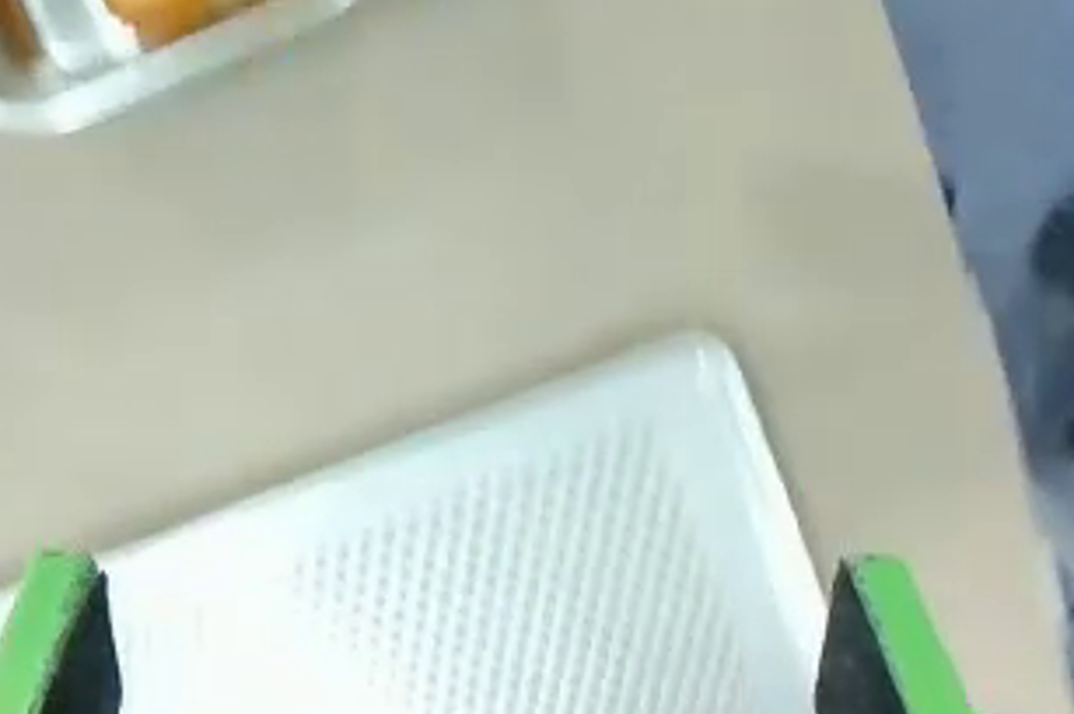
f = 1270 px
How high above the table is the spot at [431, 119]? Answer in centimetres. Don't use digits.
zero centimetres
